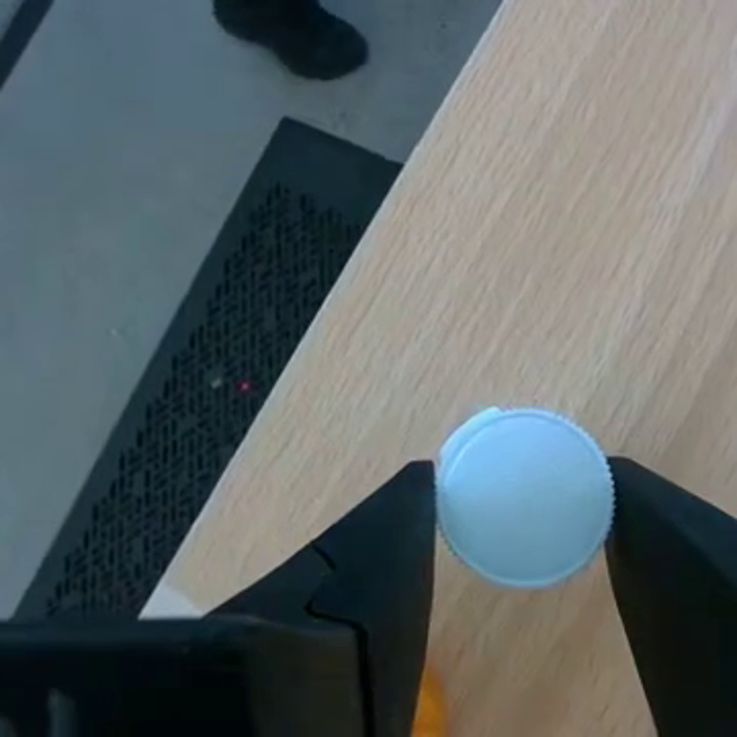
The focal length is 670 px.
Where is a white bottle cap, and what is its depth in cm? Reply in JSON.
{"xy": [525, 498], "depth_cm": 9.5}
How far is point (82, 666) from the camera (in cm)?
3.6
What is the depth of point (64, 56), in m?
1.38
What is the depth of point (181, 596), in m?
0.16
